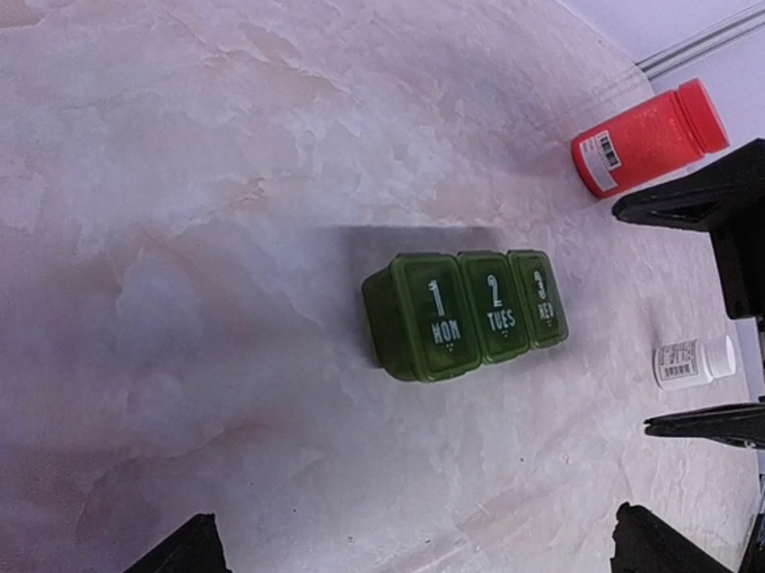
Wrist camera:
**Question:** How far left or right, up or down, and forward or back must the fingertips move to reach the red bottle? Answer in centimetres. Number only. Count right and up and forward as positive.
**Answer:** 15.4, 7.5, 22.2

